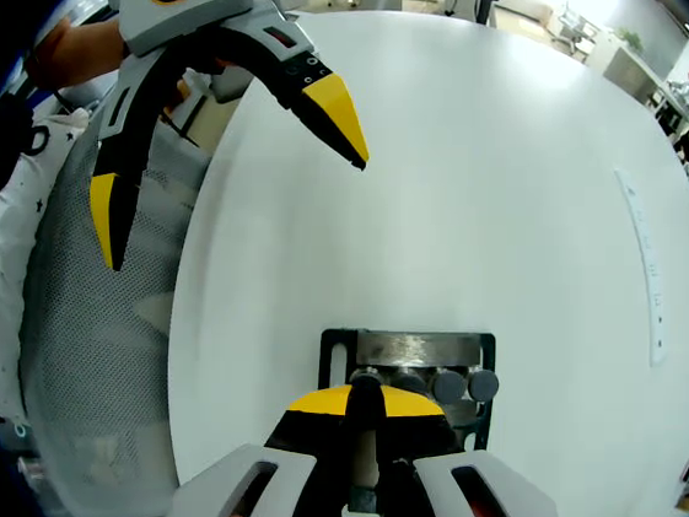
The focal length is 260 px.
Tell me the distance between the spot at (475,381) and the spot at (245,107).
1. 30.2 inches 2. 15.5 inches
2. 15.5 inches
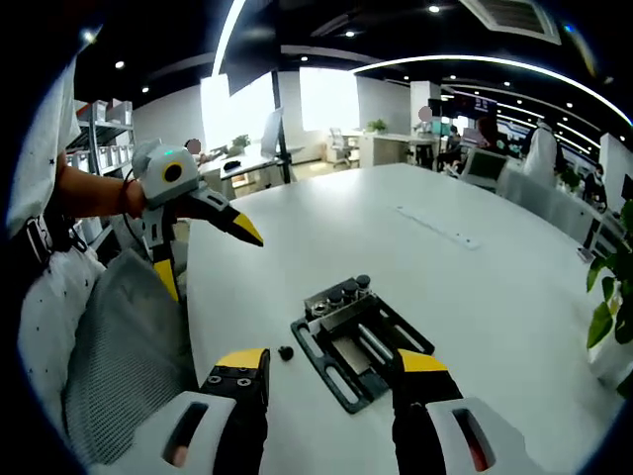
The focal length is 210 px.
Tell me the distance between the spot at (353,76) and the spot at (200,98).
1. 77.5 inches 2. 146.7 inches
2. 146.7 inches
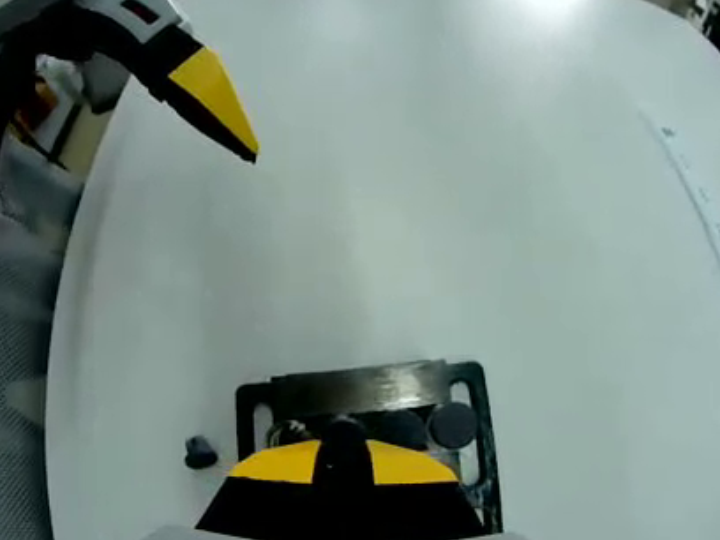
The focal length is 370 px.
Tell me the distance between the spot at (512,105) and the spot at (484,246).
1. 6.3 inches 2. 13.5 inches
1. 6.3 inches
